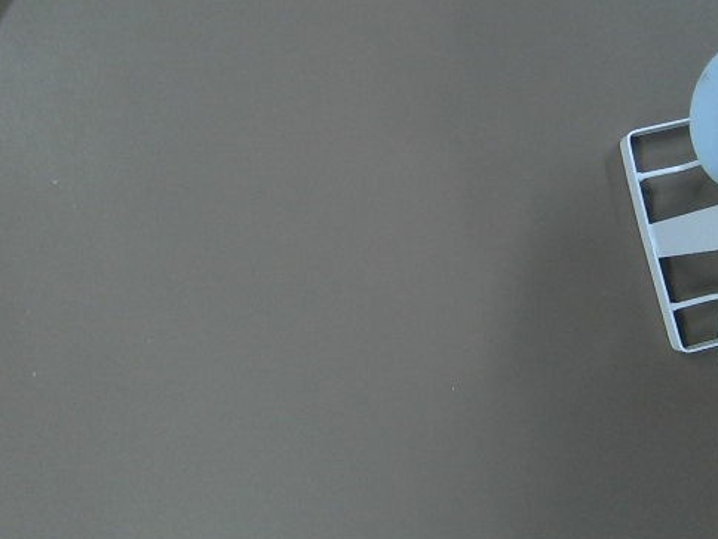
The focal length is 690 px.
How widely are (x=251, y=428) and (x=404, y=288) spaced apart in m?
0.12

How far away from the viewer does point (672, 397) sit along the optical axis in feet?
1.31

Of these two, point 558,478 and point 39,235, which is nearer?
point 558,478

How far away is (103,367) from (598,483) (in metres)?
0.30

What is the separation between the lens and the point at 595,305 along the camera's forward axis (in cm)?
40.5

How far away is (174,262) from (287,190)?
0.08 meters

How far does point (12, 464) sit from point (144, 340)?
0.11m

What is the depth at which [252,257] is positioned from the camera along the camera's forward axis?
422mm

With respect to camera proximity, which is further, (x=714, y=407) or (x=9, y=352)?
(x=9, y=352)

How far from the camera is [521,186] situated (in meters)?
0.41

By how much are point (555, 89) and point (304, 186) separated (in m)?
0.16

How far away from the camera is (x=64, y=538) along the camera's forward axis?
42.2cm

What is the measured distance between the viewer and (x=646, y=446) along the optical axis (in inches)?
15.67

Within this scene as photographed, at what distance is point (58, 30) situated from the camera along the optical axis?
43.9 cm

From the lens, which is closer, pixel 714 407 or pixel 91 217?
pixel 714 407

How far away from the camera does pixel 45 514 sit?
423 millimetres

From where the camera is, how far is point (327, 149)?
0.42 meters

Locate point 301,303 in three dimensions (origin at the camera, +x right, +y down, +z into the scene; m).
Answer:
(-0.034, 0.021, 0.418)

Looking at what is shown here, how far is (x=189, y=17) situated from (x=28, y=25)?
102 millimetres

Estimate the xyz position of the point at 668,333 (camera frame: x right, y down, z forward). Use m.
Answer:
(0.182, 0.038, 0.399)

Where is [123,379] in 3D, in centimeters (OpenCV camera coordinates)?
(-14.1, 6.6, 42.4)
